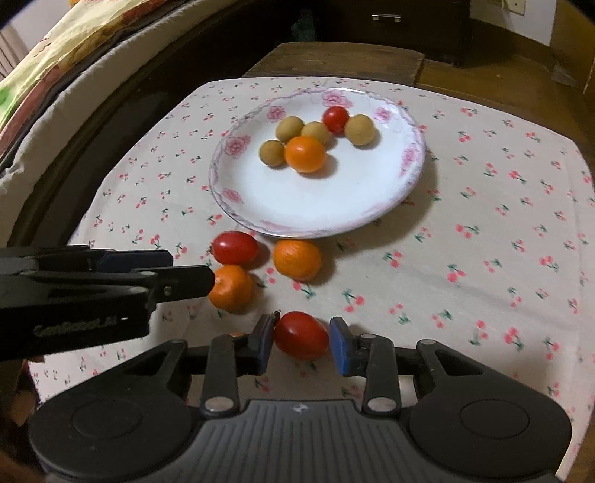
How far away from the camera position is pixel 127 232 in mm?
268

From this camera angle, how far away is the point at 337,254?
8.08 inches

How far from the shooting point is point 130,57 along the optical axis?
0.296 m

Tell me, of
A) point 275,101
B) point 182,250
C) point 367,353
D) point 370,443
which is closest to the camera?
point 370,443

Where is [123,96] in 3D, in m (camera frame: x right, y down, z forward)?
(-0.288, -0.265, 0.326)

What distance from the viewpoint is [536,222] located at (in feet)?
0.565

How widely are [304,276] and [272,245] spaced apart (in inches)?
1.95

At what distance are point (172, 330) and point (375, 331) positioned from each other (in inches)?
6.35

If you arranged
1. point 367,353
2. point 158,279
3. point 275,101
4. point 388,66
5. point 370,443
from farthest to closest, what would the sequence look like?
point 388,66 → point 275,101 → point 158,279 → point 367,353 → point 370,443

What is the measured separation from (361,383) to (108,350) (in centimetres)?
23.2

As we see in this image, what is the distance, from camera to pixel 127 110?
33.9 cm

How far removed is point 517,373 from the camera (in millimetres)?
136

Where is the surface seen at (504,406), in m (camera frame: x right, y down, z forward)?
(0.050, 0.036, 0.047)

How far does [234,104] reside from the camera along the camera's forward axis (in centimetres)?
33.6

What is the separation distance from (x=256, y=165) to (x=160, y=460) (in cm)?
25.3

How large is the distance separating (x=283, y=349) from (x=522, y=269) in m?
0.186

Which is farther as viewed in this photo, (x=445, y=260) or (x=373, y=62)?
(x=373, y=62)

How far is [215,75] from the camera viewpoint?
1.604 ft

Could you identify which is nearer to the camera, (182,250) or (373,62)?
(182,250)

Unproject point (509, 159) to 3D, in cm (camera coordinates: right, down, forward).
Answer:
(20.7, -9.8, 20.2)

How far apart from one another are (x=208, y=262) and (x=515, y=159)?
0.312 meters

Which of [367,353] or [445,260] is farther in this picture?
[445,260]

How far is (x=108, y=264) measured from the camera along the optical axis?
0.143m
